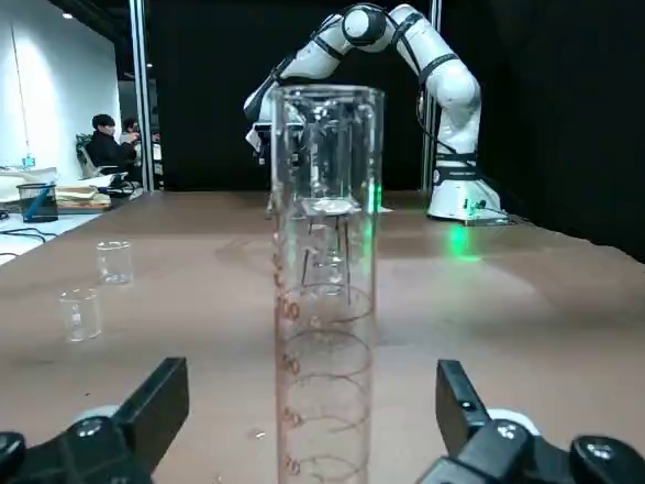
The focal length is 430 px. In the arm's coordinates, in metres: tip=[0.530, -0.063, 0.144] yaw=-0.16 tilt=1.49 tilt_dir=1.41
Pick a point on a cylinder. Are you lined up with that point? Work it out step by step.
Cylinder: pixel (326, 397)
Spot straight below the gripper: below the image
Offset right in the image ≈ 0.005 m
Offset up in the image ≈ -0.026 m, after correcting for the viewing angle (in raw pixels, the point is above the landing spot)
Image right, in the arm's axes = (cos(yaw), sin(yaw)) = (cos(-0.16), sin(-0.16)) = (0.987, -0.159)
Image up, in the arm's axes = (-sin(yaw), cos(yaw)) = (0.159, 0.987)
Move = offset right × image right + offset up × image up = 0.005 × (0.987, -0.159) + (-0.026) × (0.159, 0.987) = (0.001, -0.026) m
Target = tip + move = (0.530, -0.063) + (0.001, -0.026) = (0.531, -0.089) m
Length of the move = √(0.001² + (-0.026)²) = 0.026 m
Lined up (within 0.02 m)? 0.026 ≥ 0.02, so no
